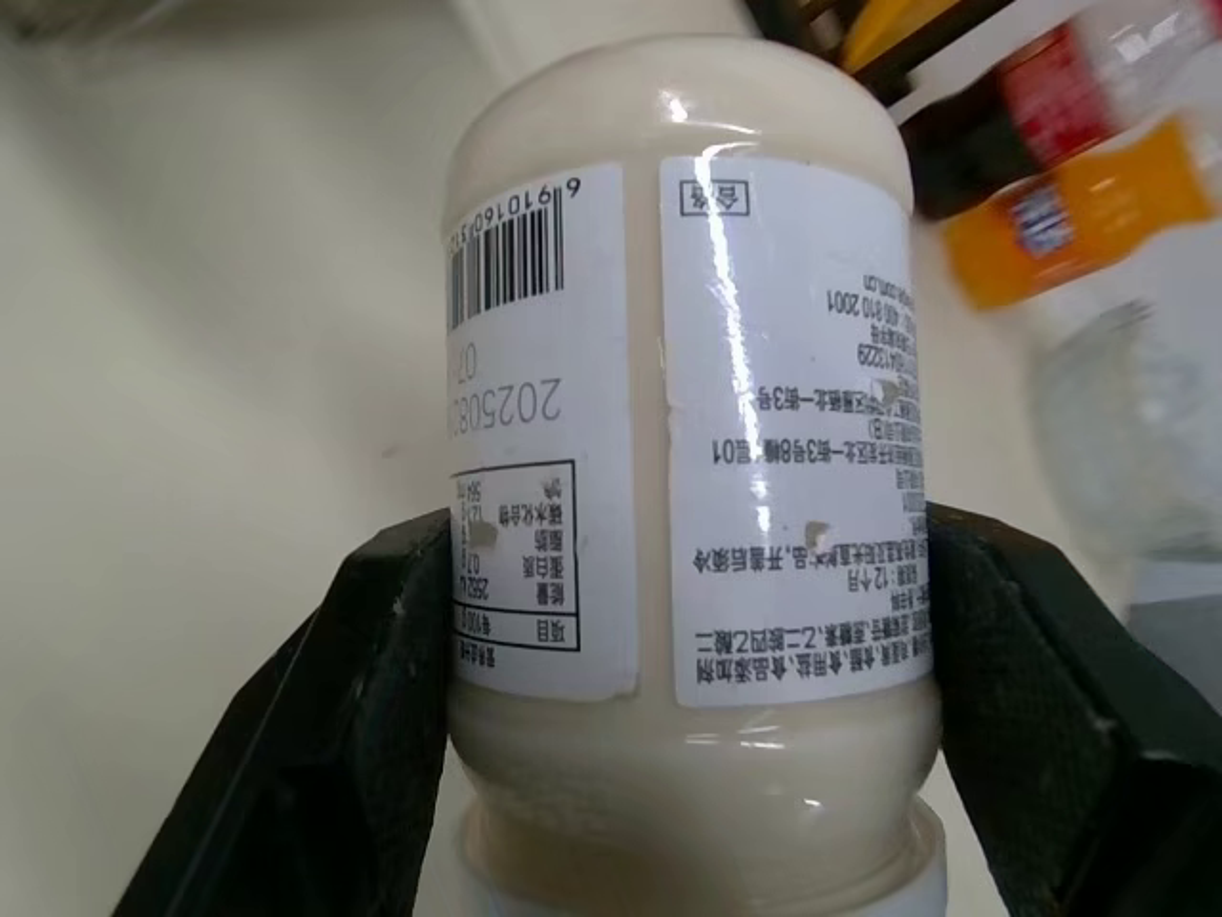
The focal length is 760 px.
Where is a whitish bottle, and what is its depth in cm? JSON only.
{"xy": [680, 404], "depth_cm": 6.8}
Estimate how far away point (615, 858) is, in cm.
6.8
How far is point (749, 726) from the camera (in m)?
0.065
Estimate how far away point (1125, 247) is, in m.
0.394
